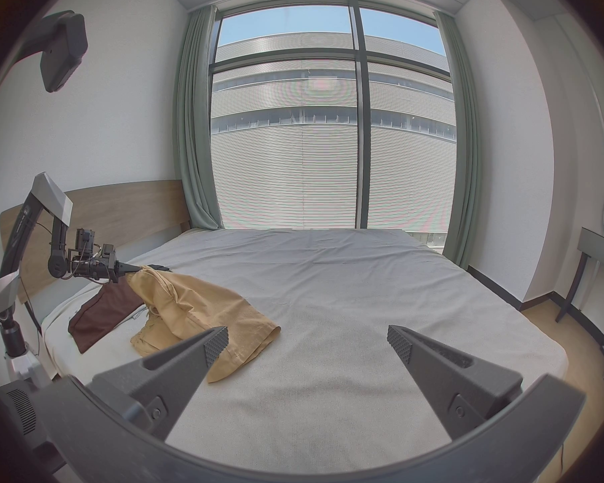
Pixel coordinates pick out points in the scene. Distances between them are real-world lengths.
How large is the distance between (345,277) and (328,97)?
5.007 feet

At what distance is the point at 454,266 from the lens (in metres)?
0.71

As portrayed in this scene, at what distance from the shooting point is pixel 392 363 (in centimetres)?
30.3

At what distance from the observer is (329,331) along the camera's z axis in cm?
42.0

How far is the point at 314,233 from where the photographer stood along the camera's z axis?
4.311 feet

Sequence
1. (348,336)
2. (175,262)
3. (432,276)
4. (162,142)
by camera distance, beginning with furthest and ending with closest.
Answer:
(162,142)
(175,262)
(432,276)
(348,336)

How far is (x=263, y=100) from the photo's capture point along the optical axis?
1.25 meters

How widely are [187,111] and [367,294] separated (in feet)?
6.13

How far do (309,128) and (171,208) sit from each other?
4.502 ft

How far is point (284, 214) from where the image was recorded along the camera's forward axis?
155.8 centimetres

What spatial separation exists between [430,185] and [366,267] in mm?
1204

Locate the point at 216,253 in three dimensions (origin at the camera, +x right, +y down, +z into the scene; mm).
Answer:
(-498, 69, 944)

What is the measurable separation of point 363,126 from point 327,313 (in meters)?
1.42

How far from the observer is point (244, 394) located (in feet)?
0.86

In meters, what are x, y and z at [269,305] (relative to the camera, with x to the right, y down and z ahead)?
(-0.105, 0.204, 0.530)

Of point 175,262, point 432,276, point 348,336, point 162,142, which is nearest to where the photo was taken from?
point 348,336

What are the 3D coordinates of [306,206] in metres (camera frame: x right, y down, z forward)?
(0.038, -0.316, 1.540)

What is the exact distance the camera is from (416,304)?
0.48 meters

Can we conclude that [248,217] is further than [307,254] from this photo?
Yes

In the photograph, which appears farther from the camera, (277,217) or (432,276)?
(277,217)

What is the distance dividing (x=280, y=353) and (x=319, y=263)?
503mm

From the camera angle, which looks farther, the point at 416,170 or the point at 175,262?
the point at 416,170

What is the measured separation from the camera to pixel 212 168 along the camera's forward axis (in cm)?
134.3
